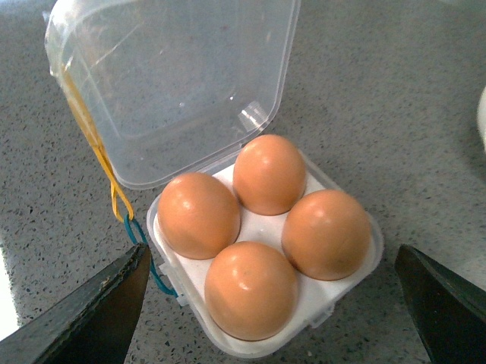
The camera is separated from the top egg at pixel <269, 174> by 16 cm.
